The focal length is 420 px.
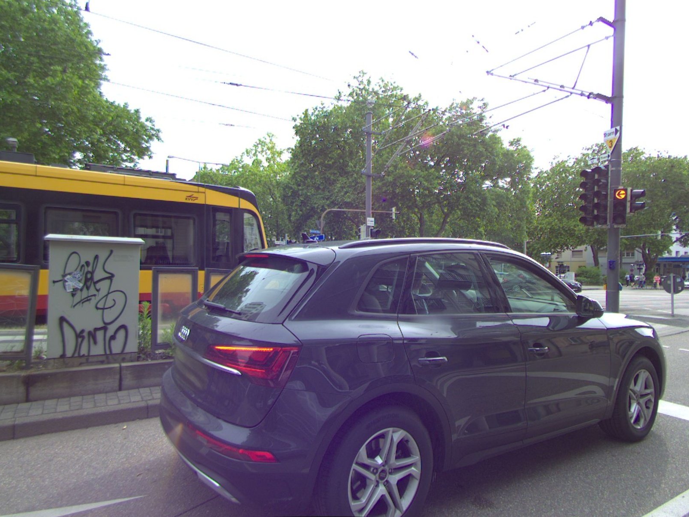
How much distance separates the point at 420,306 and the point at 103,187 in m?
8.36

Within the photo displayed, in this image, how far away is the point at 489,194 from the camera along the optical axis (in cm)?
3811

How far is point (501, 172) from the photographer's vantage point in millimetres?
42626

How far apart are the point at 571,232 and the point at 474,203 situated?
1751 inches

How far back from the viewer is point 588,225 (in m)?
10.7

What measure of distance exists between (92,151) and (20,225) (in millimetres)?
26263

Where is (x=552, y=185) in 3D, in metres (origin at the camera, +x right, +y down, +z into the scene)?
(36.04, -12.21, 75.30)

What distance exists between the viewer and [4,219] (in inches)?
325

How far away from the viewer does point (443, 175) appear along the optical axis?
122 feet

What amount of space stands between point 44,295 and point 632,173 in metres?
75.3

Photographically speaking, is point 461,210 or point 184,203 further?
point 461,210

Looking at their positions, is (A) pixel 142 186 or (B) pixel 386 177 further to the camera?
(B) pixel 386 177

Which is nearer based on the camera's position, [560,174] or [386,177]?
[386,177]

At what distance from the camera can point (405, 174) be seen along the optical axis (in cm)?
3573

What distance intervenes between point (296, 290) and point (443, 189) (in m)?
36.7

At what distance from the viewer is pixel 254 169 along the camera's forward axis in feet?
174

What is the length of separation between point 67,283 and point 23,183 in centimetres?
612

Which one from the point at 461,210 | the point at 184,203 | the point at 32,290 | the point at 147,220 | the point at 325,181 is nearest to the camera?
the point at 32,290

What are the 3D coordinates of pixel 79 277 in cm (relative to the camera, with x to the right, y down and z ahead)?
(-261, 17, 405)

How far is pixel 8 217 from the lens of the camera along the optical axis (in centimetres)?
827

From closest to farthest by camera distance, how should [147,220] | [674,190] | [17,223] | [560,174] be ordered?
[17,223]
[147,220]
[674,190]
[560,174]

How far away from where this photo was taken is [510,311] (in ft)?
9.74

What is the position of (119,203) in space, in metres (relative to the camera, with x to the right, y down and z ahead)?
(-5.09, -1.18, 9.38)
